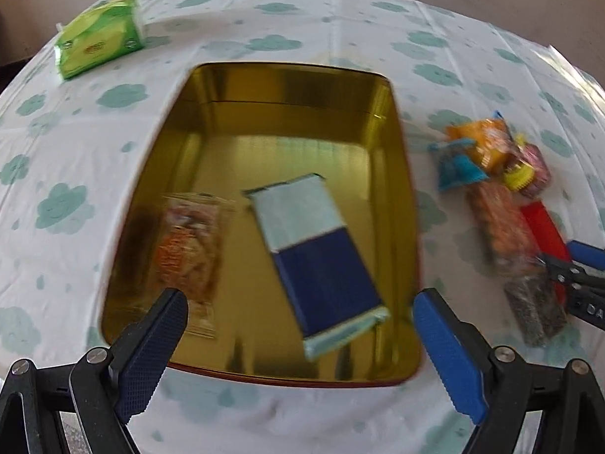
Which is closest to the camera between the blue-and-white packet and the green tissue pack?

the blue-and-white packet

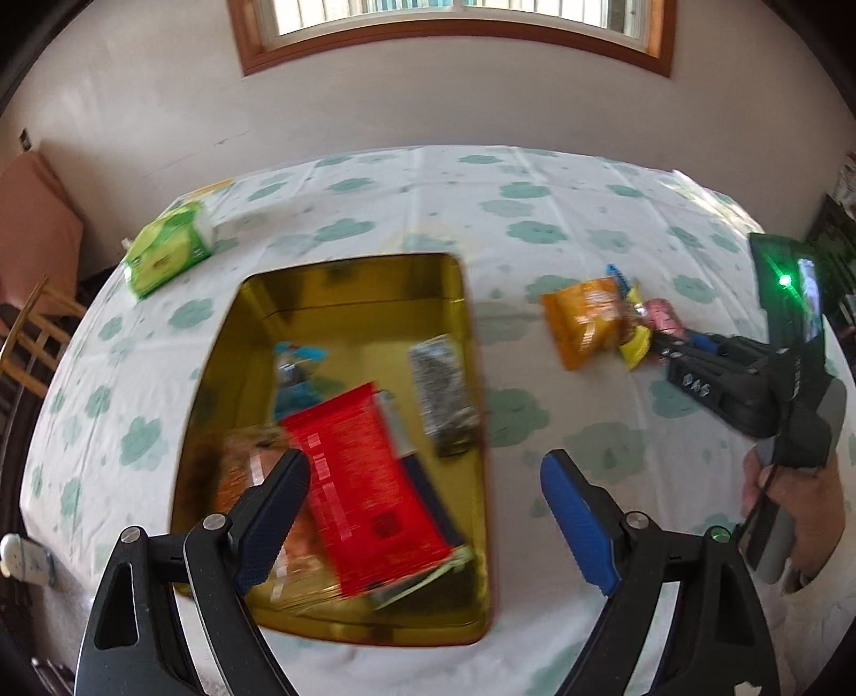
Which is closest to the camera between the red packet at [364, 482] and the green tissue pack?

the red packet

